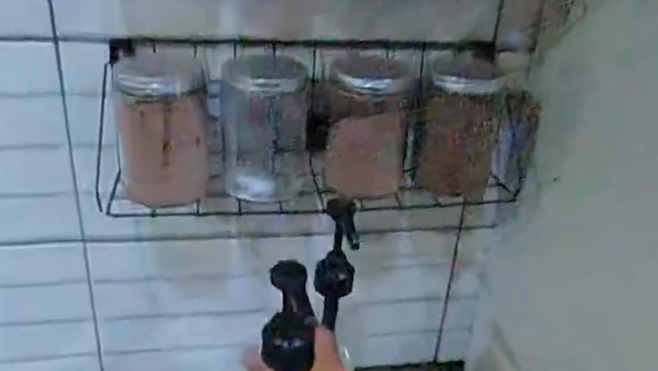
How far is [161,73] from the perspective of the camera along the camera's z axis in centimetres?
61.0

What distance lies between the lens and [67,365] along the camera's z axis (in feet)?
2.797

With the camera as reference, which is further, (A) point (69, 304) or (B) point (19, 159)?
(A) point (69, 304)

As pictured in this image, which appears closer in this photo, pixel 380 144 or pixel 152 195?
pixel 152 195

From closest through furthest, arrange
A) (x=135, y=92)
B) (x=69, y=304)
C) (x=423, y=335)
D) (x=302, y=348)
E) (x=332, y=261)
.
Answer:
(x=302, y=348), (x=135, y=92), (x=332, y=261), (x=69, y=304), (x=423, y=335)

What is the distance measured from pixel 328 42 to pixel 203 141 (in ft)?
0.583

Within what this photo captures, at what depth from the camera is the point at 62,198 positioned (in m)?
0.739

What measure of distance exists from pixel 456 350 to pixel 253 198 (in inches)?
18.43

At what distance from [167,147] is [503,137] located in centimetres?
42.1

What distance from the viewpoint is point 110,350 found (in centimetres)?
85.0

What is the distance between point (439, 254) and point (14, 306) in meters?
0.584

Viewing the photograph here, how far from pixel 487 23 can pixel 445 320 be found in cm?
45.9

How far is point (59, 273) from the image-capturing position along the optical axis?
78.3cm

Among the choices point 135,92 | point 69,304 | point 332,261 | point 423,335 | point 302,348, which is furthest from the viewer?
point 423,335

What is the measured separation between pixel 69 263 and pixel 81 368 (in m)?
0.180

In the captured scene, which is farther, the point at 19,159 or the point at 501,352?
the point at 501,352

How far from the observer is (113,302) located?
81.8 centimetres

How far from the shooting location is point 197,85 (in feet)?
1.996

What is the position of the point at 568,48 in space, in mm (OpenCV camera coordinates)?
(262, -150, 662)

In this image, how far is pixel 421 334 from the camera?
3.117 feet

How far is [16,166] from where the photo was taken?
72.3 centimetres

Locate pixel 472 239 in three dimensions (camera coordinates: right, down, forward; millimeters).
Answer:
(203, 77, 857)

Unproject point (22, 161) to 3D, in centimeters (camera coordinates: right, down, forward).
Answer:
(-36.4, -2.8, 72.0)
